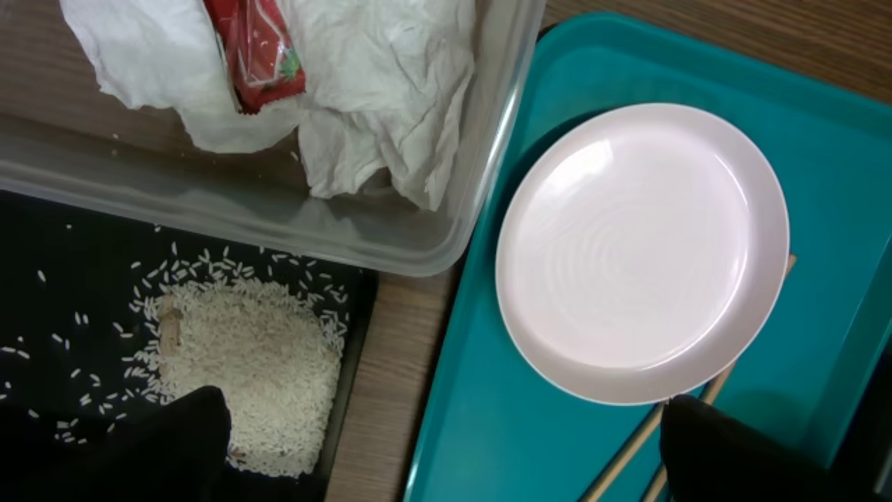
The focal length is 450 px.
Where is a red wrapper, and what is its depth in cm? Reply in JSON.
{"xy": [268, 77], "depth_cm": 21.9}
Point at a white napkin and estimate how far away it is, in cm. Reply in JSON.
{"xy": [385, 55], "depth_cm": 22.6}
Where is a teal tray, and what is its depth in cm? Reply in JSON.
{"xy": [519, 444], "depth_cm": 31.3}
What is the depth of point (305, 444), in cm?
29.4
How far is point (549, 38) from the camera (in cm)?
25.1
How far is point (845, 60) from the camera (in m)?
0.284
